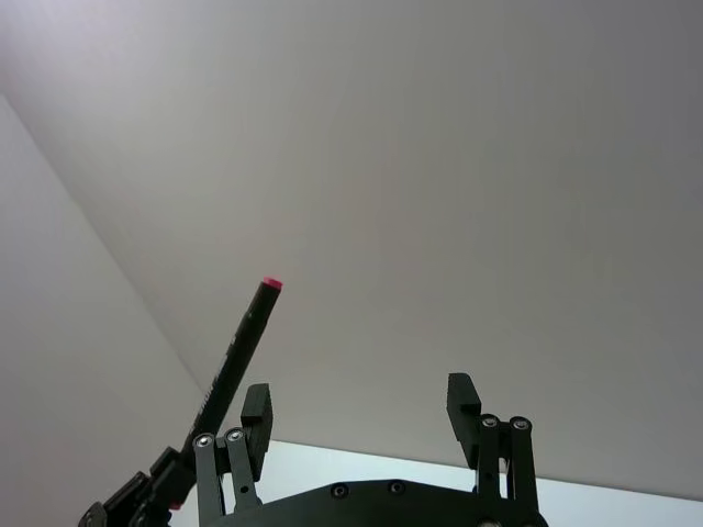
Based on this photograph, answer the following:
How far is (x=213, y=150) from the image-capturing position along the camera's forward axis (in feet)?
1.640

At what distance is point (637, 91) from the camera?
0.230 meters

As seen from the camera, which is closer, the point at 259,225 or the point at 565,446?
the point at 565,446

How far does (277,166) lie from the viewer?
44.3cm

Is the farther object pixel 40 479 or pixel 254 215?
pixel 40 479

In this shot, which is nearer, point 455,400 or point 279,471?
point 455,400

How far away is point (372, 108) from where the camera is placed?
33.7 centimetres

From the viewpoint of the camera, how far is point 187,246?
2.146 ft

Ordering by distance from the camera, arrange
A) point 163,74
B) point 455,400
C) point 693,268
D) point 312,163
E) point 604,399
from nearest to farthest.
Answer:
point 455,400
point 693,268
point 604,399
point 312,163
point 163,74

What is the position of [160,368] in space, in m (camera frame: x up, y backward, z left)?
(-0.236, -0.971, 0.421)

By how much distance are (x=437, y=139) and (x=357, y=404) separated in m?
0.377

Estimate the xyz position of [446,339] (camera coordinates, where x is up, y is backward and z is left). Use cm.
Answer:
(-7.2, -40.9, -9.3)

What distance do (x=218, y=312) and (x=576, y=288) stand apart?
21.40 inches

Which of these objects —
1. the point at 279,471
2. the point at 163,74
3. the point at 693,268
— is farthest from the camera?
the point at 279,471

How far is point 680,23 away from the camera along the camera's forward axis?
20.8 cm

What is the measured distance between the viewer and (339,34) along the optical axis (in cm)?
32.4

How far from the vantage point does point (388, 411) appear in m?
0.530

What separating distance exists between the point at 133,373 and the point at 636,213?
96.6 centimetres

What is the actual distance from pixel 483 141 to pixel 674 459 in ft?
0.922

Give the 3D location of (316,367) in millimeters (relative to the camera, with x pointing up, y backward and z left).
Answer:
(-140, -587, 42)

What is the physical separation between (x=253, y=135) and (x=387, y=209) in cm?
17.0

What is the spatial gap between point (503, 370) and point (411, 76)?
0.260 m

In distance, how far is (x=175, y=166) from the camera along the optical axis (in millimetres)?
566
